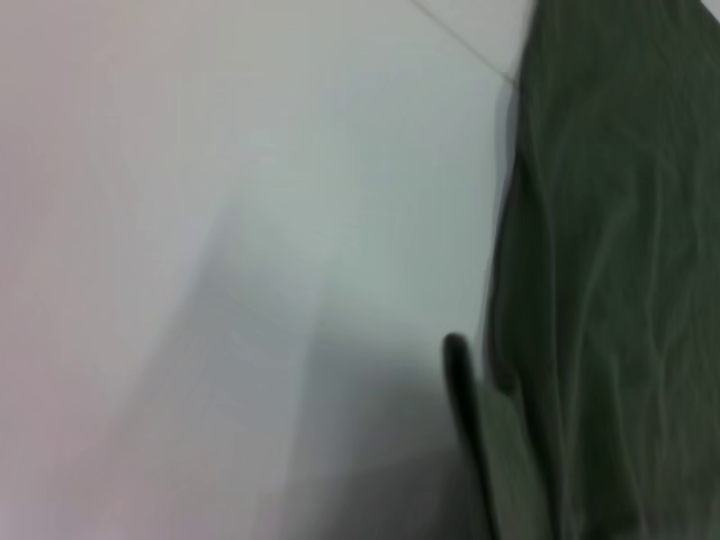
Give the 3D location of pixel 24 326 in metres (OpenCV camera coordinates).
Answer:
(-0.090, 0.014, 0.190)

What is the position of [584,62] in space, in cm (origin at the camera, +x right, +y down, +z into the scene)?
(13.9, -12.7, 41.4)

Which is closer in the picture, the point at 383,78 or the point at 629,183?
the point at 383,78

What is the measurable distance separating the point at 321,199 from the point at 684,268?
260mm

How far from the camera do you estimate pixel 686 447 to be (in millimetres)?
359

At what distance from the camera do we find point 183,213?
0.752ft

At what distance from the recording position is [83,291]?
0.20 meters

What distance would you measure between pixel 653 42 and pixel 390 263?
0.32m

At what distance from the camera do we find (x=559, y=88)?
390mm

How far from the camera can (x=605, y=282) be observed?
359 millimetres

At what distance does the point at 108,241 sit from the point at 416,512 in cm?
14.4

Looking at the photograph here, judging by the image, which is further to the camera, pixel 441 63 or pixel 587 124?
pixel 587 124

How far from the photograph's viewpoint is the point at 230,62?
0.849 feet

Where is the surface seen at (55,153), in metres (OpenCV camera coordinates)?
(-0.090, -0.037, 0.209)

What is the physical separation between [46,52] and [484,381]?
0.671 ft

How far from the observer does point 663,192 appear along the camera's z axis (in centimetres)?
42.7

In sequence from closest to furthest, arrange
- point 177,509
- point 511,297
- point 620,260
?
point 177,509
point 511,297
point 620,260

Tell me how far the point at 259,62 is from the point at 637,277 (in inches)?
9.38

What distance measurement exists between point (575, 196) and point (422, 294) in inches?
5.22

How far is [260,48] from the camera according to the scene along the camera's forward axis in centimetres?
27.0

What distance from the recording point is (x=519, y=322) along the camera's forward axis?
0.31m

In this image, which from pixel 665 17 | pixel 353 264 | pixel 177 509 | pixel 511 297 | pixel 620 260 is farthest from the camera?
pixel 665 17

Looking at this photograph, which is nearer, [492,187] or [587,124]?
[492,187]
